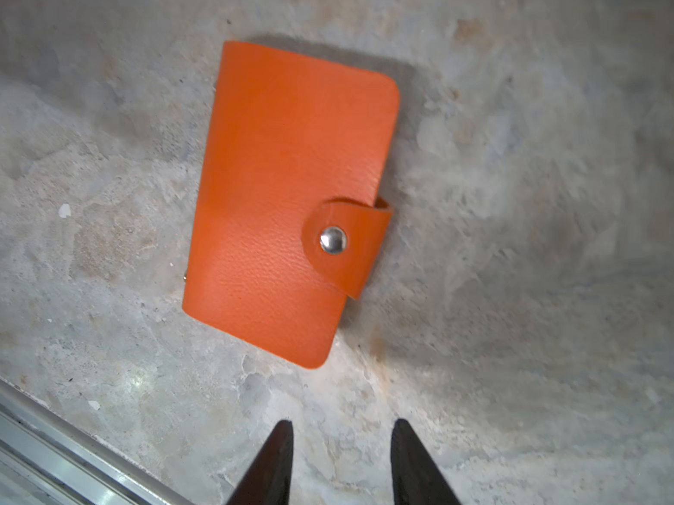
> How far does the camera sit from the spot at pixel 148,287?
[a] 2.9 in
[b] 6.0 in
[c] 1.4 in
b
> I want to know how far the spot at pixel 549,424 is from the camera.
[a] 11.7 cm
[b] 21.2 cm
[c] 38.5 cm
a
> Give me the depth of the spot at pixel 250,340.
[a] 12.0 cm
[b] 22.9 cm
a
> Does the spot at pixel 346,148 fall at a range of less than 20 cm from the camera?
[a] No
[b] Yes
b
